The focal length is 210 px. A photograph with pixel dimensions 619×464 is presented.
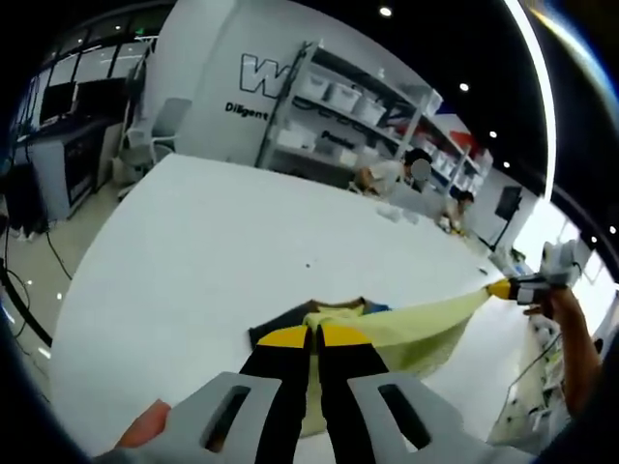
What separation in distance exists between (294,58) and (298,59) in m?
0.056

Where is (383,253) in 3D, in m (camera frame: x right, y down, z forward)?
(0.226, 0.073, 0.641)

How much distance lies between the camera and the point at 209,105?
5.871ft

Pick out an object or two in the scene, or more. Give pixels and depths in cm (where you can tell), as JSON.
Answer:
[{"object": "yellow garment", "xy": [416, 328]}, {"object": "white table", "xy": [193, 251], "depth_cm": 34.8}]

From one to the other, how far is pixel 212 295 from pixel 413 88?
330.4cm

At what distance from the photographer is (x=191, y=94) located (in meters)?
1.438

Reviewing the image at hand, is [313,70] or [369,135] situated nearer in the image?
[313,70]

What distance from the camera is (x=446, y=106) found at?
8.861ft

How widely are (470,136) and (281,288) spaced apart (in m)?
4.994

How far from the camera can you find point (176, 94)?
4.438 ft

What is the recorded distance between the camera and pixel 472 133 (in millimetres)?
3151

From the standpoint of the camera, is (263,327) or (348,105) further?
(348,105)

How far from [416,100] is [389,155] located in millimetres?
1038

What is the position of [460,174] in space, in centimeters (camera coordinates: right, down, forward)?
(286.2, -110.7, 314.9)

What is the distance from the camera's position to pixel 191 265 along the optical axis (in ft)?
1.043

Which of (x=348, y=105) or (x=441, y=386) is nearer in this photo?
(x=441, y=386)

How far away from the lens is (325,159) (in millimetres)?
2085

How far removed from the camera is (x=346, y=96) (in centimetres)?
171.2
